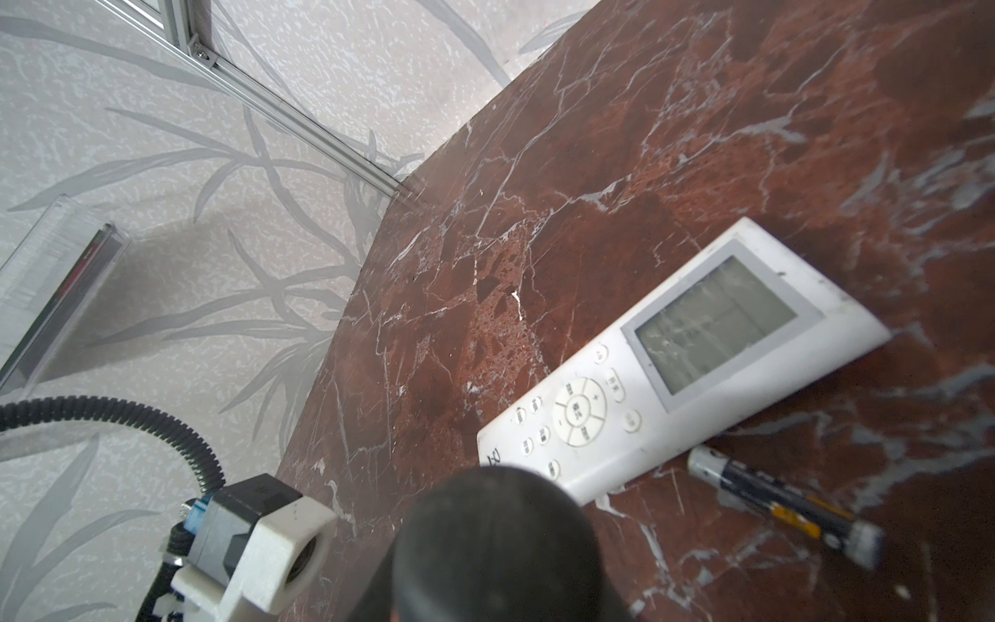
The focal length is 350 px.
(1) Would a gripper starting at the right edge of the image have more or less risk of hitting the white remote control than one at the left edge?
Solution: More.
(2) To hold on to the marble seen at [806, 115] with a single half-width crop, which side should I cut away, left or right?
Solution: Left.
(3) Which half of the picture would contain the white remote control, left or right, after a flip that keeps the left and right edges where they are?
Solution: Right.
